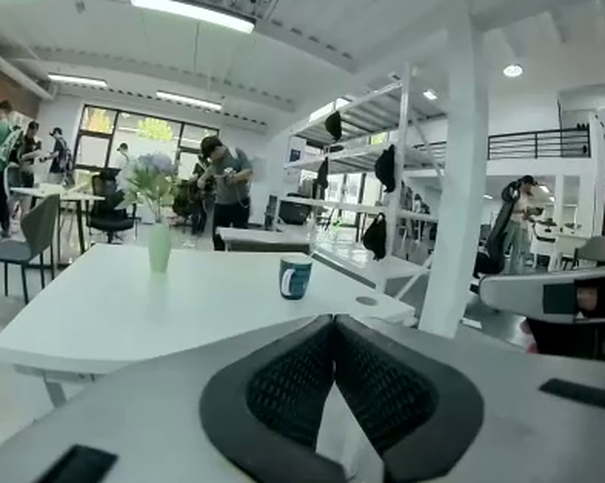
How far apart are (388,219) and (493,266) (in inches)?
51.86

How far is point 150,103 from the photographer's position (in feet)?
13.862

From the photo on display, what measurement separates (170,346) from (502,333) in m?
2.356

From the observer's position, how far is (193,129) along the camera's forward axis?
4857mm

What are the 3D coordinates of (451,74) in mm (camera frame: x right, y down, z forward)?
(1011, -1124, 1135)

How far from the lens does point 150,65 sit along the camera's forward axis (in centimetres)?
296.9

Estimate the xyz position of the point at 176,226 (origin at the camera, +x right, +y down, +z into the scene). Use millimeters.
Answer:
(-2756, -257, 4848)

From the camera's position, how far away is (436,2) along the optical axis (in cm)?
115.3

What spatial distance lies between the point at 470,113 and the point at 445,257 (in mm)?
938

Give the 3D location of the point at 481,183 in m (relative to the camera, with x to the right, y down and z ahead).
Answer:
(1.135, -0.338, 1.196)

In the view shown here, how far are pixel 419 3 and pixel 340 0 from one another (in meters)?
0.741

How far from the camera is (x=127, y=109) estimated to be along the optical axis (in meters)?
4.126

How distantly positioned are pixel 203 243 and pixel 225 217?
1.883m

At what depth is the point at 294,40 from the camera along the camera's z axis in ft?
6.800

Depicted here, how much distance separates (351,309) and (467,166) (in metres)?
1.203

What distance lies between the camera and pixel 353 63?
2363 millimetres

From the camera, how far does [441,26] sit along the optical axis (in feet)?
4.157

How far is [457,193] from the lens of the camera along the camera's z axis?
1218mm
